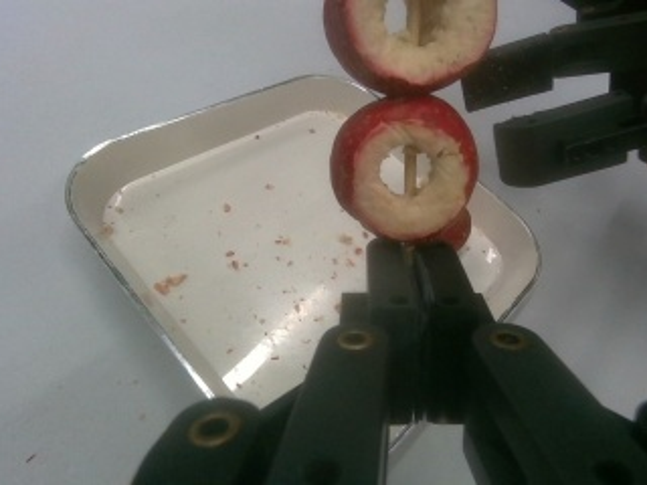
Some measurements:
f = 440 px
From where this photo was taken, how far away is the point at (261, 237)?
It's roughly 18.2 centimeters from the lens.

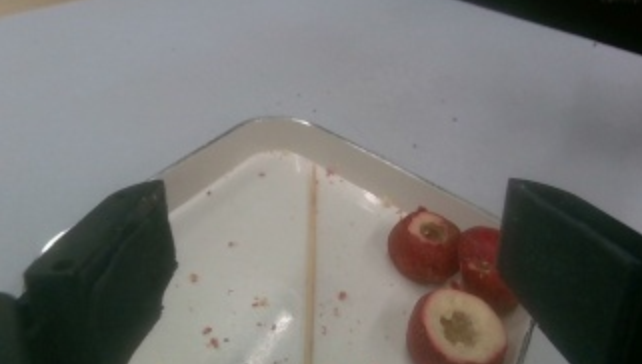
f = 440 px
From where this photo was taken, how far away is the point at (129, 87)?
It's roughly 25.8 centimeters from the lens.

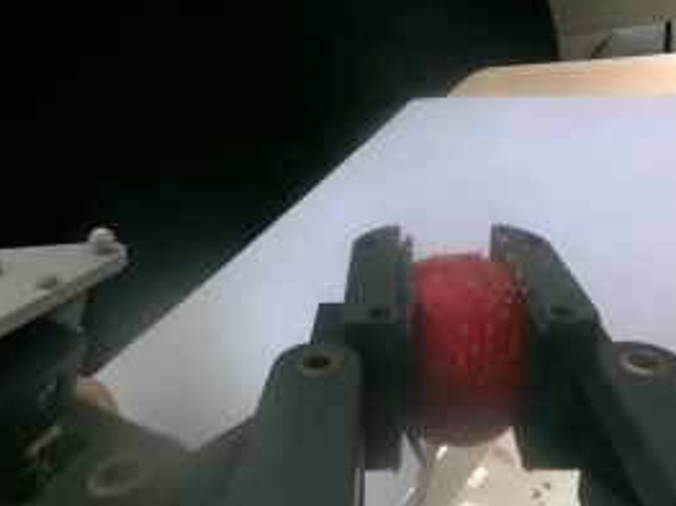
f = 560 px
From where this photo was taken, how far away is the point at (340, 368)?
It's roughly 6.7 centimeters from the lens.

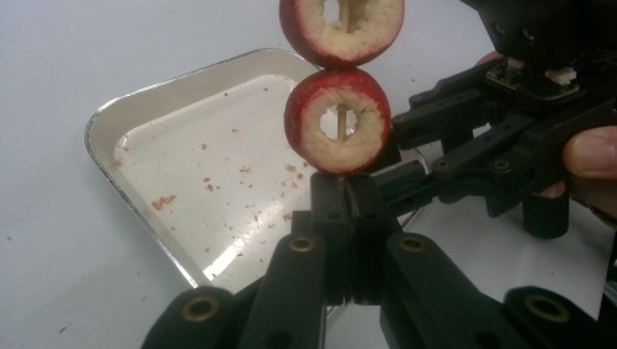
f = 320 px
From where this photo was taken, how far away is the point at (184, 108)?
It's roughly 19.3 centimeters from the lens.

